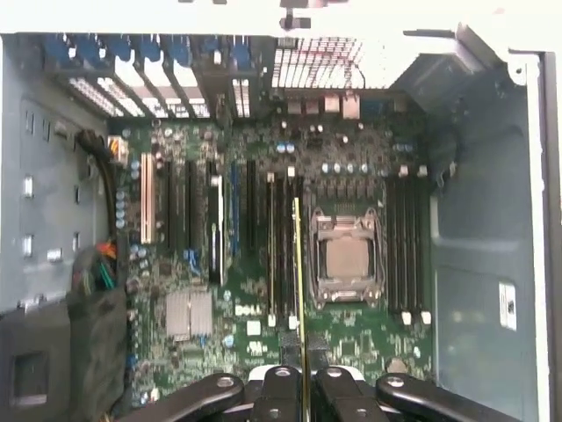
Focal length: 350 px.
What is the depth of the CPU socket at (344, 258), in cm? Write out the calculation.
Real size: about 8.7 cm
Edge pixels: (343, 216), (345, 301)
Apparent size = sqrt((345 - 343)^2 + (301 - 216)^2) = 85 px
Distance from the camera = focal length * real size / apparent size = 350 * 8.7 / 85 = 35.8 cm
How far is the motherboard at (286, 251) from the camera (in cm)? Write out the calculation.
Real size: about 30.0 cm
Edge pixels: (121, 264), (419, 241)
Apparent size = sqrt((419 - 121)^2 + (264 - 241)^2) = 299 px
Distance from the camera = focal length * real size / apparent size = 350 * 30.0 / 299 = 35.1 cm
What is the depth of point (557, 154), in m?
0.217
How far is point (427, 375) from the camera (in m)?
0.360
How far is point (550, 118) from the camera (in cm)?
21.9
